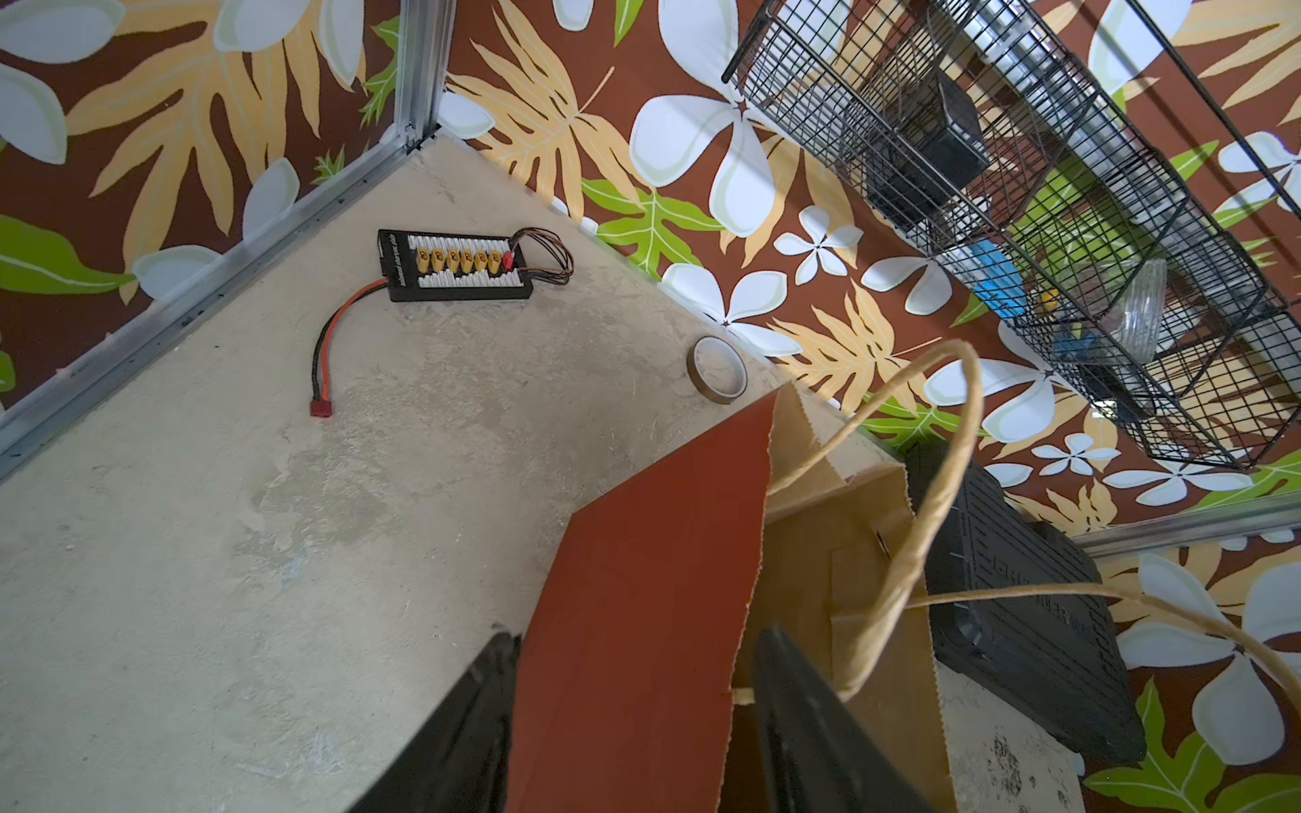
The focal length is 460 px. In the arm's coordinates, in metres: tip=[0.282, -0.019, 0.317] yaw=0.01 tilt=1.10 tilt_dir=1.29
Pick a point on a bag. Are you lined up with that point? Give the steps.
Bag: pixel (693, 560)
Going straight down, the gripper lands at: (434, 686)
Error right in the picture ≈ 0.072 m
Error up in the picture ≈ 0.043 m
Picture right, in the arm's axes = (cos(yaw), sin(yaw)) = (cos(0.01), sin(0.01)) = (1.000, 0.010)
Picture up, in the arm's axes = (-sin(yaw), cos(yaw)) = (-0.010, 1.000)
Move = error right × picture right + error up × picture up = 0.072 × (1.000, 0.010) + 0.043 × (-0.010, 1.000) = (0.072, 0.044) m
Target = tip + move = (0.282, -0.019) + (0.072, 0.044) = (0.354, 0.025) m
Distance to move = √(0.072² + 0.044²) = 0.084 m
Lined up (within 0.02 m)? 0.084 ≥ 0.02, so no
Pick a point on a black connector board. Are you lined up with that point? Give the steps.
Black connector board: pixel (417, 266)
Going straight down, the gripper lands at: (434, 686)
Error right in the picture ≈ -0.092 m
Error up in the picture ≈ 0.325 m
Picture right, in the arm's axes = (cos(yaw), sin(yaw)) = (cos(0.01), sin(0.01)) = (1.000, 0.010)
Picture up, in the arm's axes = (-sin(yaw), cos(yaw)) = (-0.010, 1.000)
Move = error right × picture right + error up × picture up = -0.092 × (1.000, 0.010) + 0.325 × (-0.010, 1.000) = (-0.095, 0.324) m
Target = tip + move = (0.282, -0.019) + (-0.095, 0.324) = (0.187, 0.305) m
Distance to move = √((-0.095)² + 0.324²) = 0.338 m
Lined up (within 0.02 m)? 0.338 ≥ 0.02, so no
